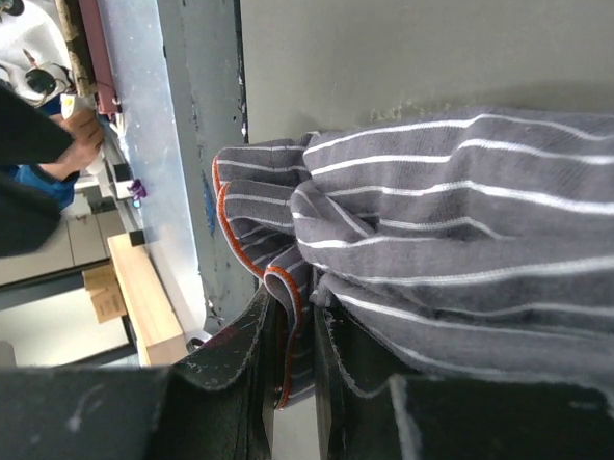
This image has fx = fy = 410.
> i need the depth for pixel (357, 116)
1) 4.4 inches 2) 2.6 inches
1
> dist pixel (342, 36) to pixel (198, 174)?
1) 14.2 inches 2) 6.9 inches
2
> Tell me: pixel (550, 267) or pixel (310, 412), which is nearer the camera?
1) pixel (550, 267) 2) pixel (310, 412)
1
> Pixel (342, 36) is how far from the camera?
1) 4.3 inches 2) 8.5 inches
1
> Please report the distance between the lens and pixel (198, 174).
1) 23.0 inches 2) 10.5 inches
2
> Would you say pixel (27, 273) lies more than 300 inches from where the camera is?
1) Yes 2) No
2
